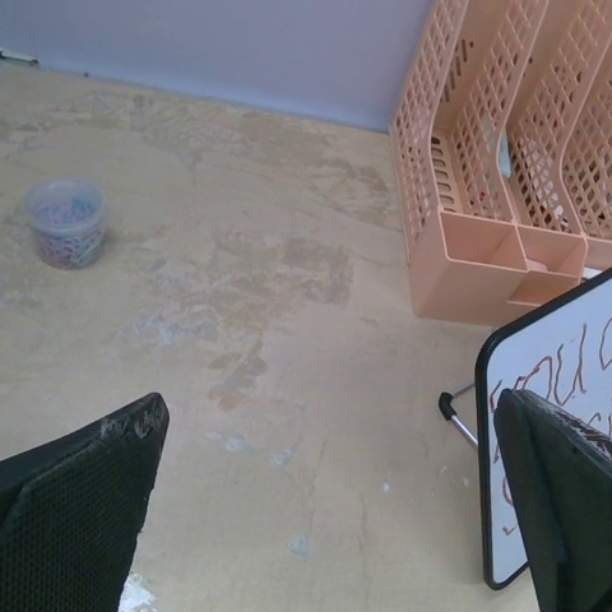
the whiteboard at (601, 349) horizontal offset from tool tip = 169 millimetres to the right
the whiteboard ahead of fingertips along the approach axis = 157 millimetres
